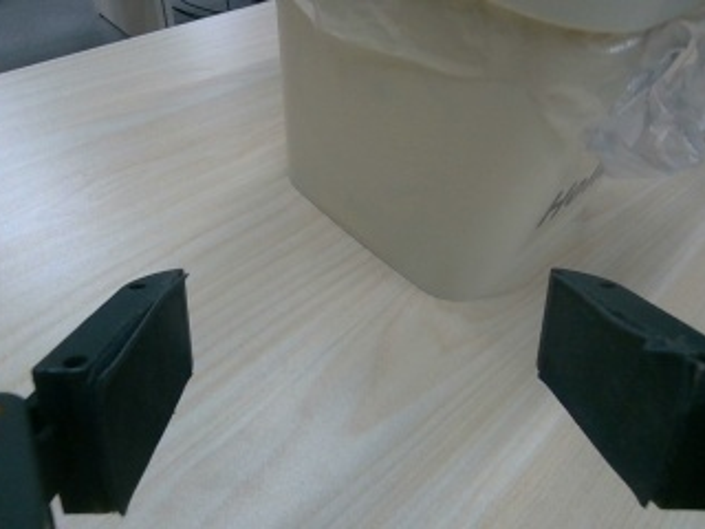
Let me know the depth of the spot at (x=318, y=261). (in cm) Around 24.0 cm.
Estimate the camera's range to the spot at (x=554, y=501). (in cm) Approximately 17.6 cm.
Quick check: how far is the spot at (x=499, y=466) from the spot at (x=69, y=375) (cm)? Somewhere around 16.5 cm.
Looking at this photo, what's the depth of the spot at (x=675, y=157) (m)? I'd say 0.182 m.
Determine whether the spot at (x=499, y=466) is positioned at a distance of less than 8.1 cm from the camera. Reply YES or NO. NO
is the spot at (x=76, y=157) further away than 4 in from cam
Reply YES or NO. YES
